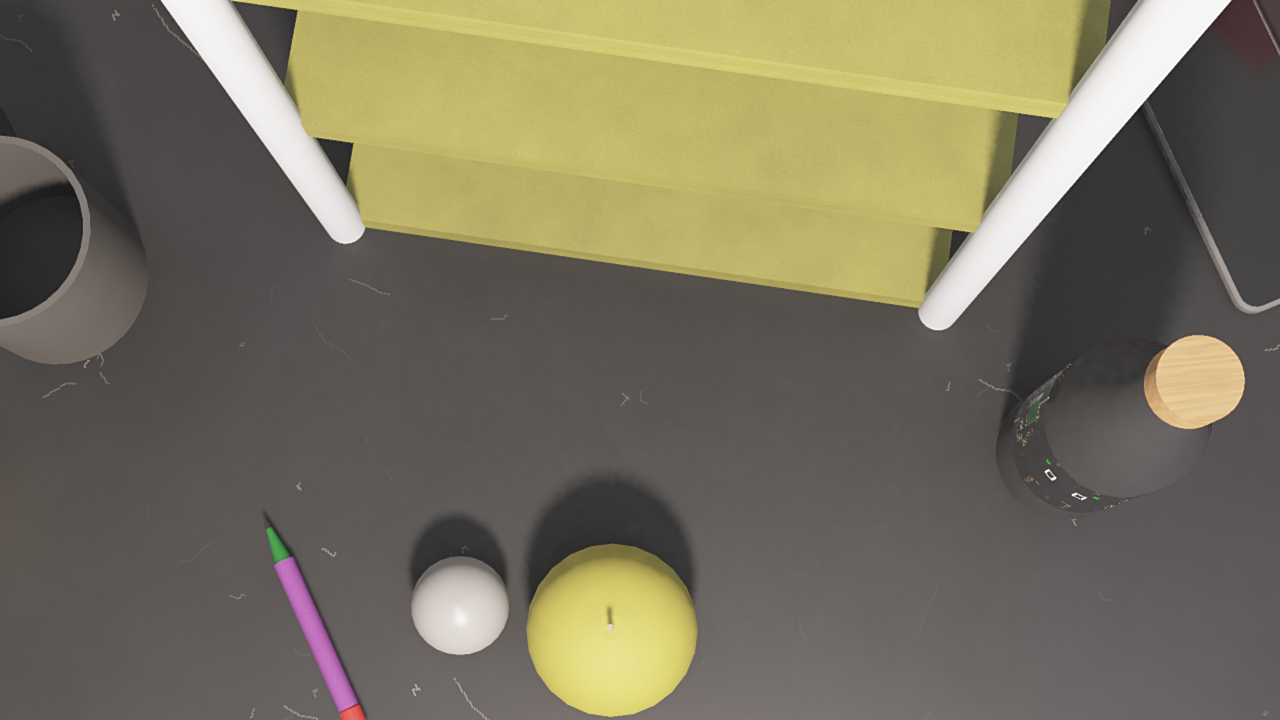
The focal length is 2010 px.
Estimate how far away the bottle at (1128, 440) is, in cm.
75.7
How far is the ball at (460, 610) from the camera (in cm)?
86.1
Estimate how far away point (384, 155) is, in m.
0.917
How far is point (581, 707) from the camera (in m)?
0.851
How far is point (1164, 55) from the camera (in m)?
0.514
